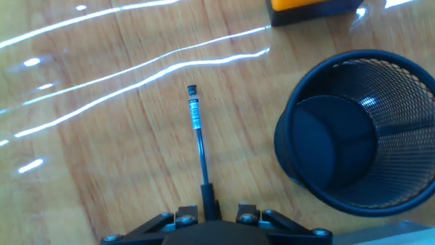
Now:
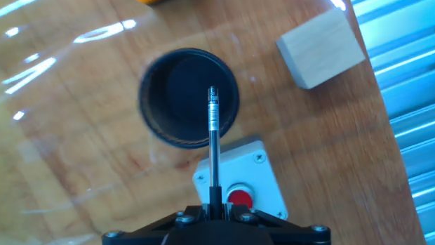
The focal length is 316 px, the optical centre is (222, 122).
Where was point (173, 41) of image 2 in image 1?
[298, 72]
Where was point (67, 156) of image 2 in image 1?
[119, 211]
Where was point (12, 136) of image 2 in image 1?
[50, 171]
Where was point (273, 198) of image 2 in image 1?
out of view
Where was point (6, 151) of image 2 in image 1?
[36, 192]
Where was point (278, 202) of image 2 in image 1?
out of view
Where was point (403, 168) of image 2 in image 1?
out of view
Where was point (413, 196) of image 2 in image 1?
out of view
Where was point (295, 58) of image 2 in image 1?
out of view
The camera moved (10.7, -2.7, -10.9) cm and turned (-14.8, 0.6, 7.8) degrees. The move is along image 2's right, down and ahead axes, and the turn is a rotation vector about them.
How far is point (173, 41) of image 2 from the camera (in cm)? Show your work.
Match in image 1: (298, 72)
Lens distortion: small
With the camera's turn undone = (298, 72) rotated by (14.8, -0.6, -7.8) degrees = (287, -28)
Disparity in x = 287 - 173 = 114 px
Pixels from centre = 287 - 222 = 65 px
Depth = (focal length * move right - pixels from centre * move ahead) / disparity = (316 * 10.7 - 65 * (-10.9)) / 114 = (3381.2 - (-708.5)) / 114 = 4089.7 / 114 = 35.9 cm
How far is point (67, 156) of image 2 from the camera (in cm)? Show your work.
Match in image 1: (119, 211)
Lens distortion: small
With the camera's turn undone = (119, 211) rotated by (14.8, -0.6, -7.8) degrees = (127, 140)
Disparity in x = 127 - 67 = 60 px
Pixels from centre = 127 - 222 = -95 px
Depth = (focal length * move right - pixels from centre * move ahead) / disparity = (316 * 10.7 - (-95) * (-10.9)) / 60 = (3381.2 - 1035.5) / 60 = 2345.7 / 60 = 39.1 cm
